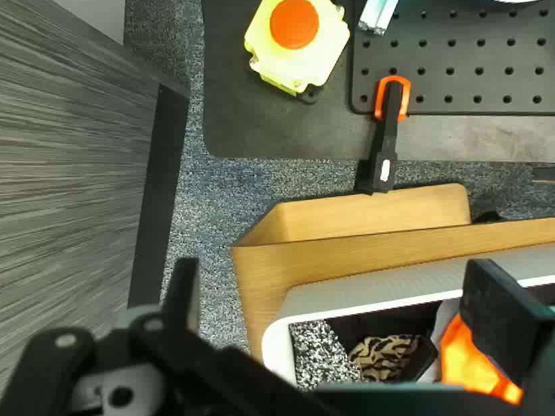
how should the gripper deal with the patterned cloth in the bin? pinch a fold and lift slowly
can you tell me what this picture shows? a view from above of a dark tabletop with a yellow block topped by an orange-red dome and a black and orange clamp, above a carpeted floor with a tan box and a bin of fabrics, with dark gripper parts in the foreground.
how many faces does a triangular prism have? five faces
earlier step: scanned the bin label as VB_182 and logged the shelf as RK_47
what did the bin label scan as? the bin label scanned as VB_182.
Is the distance from the camera to point [329, 398] smaller than the distance from the camera to point [186, 214]? yep
Estimate depth: point [6, 302]. Use inches. Tell me briefly. Around 22.1 in.
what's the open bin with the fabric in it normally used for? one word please storage
